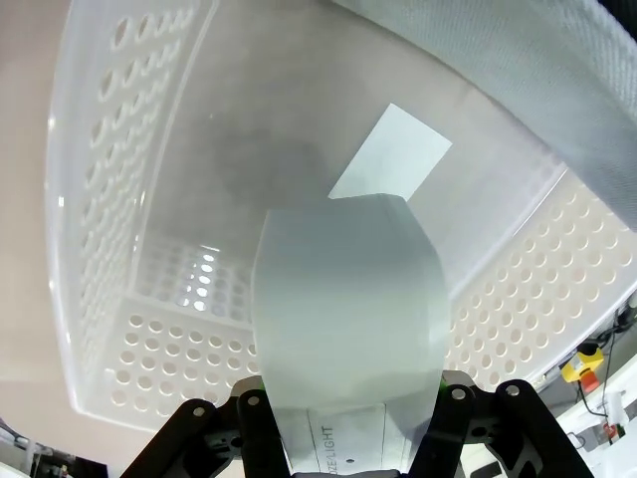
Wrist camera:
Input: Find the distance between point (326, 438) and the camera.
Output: 0.092 m
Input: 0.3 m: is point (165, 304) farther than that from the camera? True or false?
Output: False
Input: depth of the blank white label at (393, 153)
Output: 0.149 m
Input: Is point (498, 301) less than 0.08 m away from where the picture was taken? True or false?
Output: False
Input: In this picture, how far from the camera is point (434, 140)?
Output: 0.146 m
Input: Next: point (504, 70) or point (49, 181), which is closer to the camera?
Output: Point (49, 181)
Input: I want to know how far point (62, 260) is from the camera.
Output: 0.082 m
